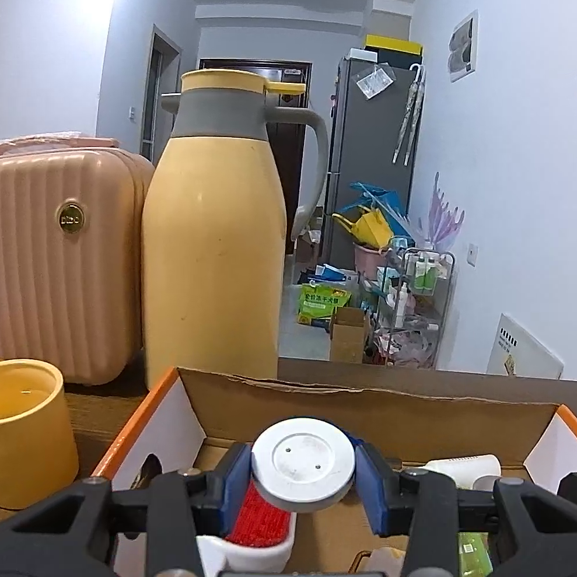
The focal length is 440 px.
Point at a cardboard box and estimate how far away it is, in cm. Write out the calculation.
Position in the image: (350, 322)
Opposite edges: (331, 333), (367, 336)
Size in pixels = √((367 - 331)² + (336 - 333)²) = 36 px
True size ≈ 17.3 cm
Distance = focal length × true size / size in pixels = 440 × 17.3 / 36 = 211.4 cm
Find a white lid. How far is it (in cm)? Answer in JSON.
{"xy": [301, 461], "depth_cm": 13.2}
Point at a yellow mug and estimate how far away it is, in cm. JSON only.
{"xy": [25, 398], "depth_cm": 29.8}
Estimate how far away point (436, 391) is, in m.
0.487
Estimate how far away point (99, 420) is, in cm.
36.5
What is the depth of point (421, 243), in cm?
216.6
